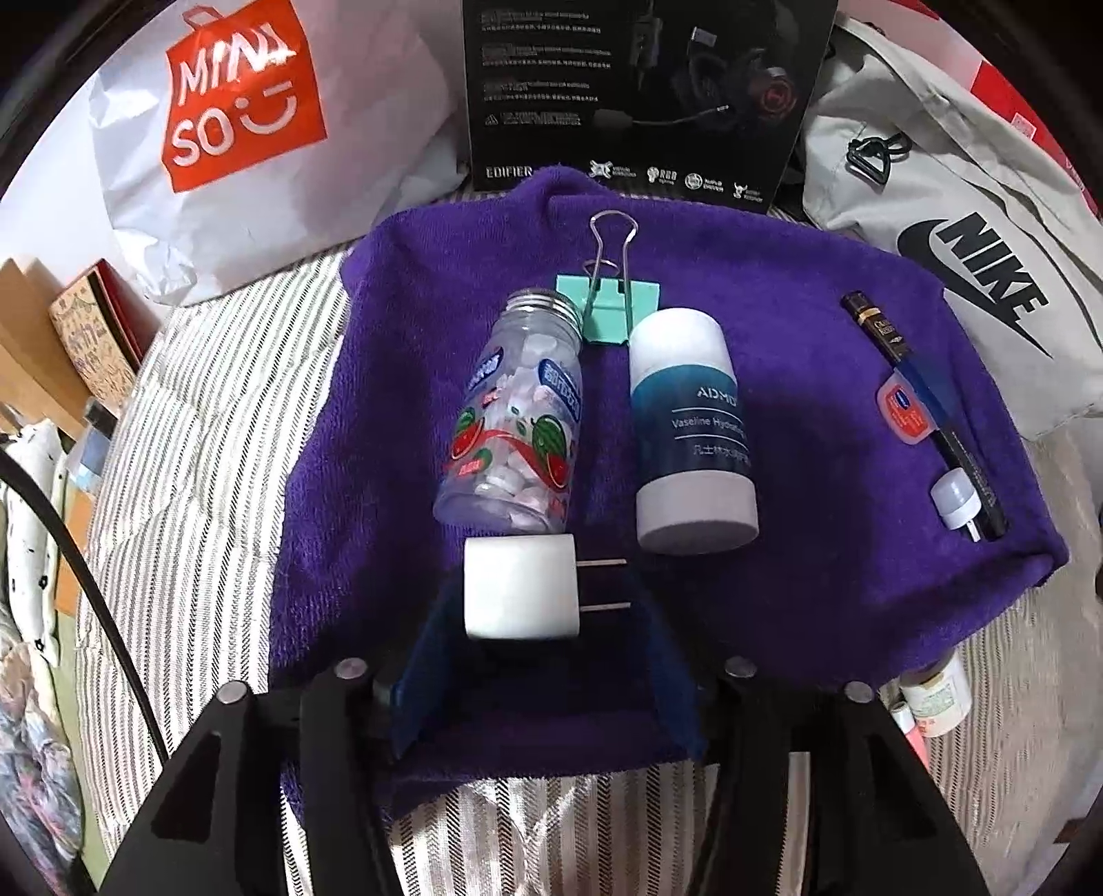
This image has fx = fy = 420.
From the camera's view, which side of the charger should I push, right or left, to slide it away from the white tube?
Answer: right
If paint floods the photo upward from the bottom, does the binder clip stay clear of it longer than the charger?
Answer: yes
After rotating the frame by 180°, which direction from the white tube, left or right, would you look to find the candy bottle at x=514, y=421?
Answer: right
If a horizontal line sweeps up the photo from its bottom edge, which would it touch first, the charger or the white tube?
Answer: the charger
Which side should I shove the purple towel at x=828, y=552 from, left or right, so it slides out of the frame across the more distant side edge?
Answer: right
